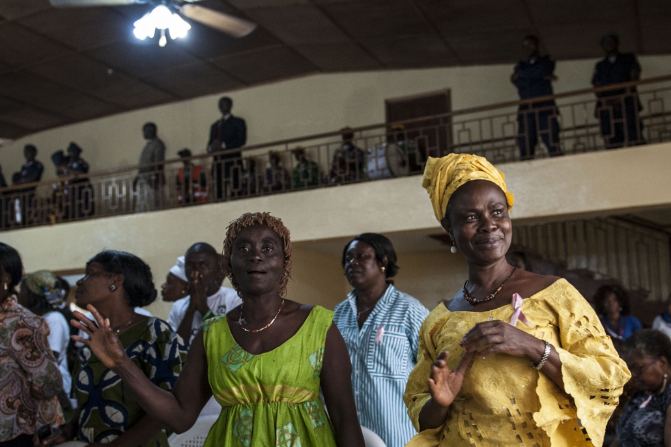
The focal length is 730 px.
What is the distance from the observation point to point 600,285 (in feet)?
28.8

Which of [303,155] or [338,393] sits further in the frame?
[303,155]

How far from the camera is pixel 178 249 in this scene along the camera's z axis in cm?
960

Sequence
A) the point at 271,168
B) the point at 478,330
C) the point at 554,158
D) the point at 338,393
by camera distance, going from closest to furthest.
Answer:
the point at 478,330
the point at 338,393
the point at 554,158
the point at 271,168

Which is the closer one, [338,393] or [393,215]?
[338,393]

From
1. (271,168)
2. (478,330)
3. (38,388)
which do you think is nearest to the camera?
(478,330)

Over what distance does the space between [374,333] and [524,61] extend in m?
6.26

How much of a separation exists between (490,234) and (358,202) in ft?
22.8

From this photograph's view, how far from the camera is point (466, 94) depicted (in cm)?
1042

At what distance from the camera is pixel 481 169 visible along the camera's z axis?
1655mm

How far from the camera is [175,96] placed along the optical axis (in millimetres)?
11957

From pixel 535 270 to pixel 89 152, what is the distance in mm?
7975

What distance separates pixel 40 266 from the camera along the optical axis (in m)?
10.5

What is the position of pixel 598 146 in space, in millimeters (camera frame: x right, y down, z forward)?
(3460, -1012, 9552)

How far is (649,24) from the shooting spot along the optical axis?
8445 mm

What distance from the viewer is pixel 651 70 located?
9.43 meters

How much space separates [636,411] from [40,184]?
953 cm

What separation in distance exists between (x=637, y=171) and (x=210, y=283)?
4.87m

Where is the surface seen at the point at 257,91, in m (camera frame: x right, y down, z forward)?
(-1.25, -2.12, 11.84)

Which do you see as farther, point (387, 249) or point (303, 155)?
point (303, 155)

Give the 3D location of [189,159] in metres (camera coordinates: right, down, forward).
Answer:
(-1.95, -0.85, 9.83)

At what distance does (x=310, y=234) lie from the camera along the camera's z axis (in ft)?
28.8

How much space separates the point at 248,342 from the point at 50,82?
32.7 feet
